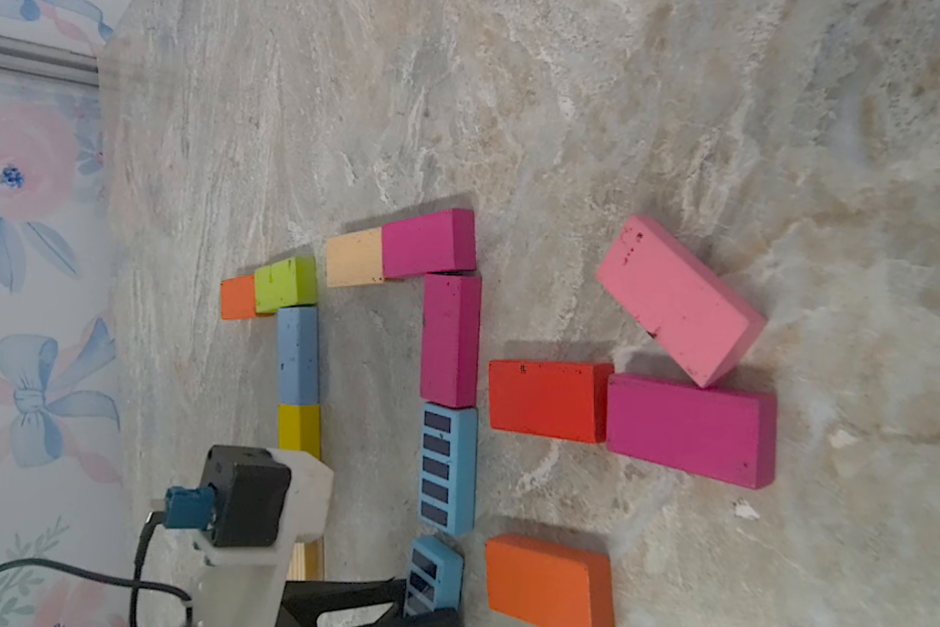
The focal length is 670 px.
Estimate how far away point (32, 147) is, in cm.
83.6
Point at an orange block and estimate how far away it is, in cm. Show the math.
Pixel: (549, 584)
Opposite edges: (541, 626), (559, 545)
Size in the image = √((559 − 541)² + (626 − 545)²) = 83 px
True size ≈ 3.5 cm
Depth = focal length × true size / size in the image = 670 × 3.5 / 83 = 28.3 cm
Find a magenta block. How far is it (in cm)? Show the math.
Pixel: (710, 433)
Opposite edges: (607, 420), (774, 443)
Size in the image = √((774 − 607)² + (443 − 420)²) = 169 px
True size ≈ 6.3 cm
Depth = focal length × true size / size in the image = 670 × 6.3 / 169 = 25.0 cm
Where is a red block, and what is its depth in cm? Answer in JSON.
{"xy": [549, 396], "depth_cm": 29.0}
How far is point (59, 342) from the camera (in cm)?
80.7
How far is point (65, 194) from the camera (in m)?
0.846
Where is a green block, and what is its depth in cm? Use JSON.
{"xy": [289, 283], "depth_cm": 45.4}
